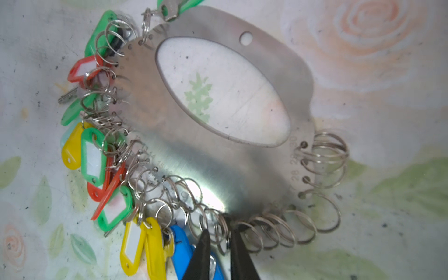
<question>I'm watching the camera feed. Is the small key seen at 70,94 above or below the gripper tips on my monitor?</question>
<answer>above</answer>
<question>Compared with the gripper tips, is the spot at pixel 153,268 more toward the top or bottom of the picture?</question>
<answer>bottom</answer>
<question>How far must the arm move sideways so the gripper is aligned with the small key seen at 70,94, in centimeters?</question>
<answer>14.0 cm left</answer>
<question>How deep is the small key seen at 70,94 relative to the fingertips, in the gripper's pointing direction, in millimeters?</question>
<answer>96 mm</answer>
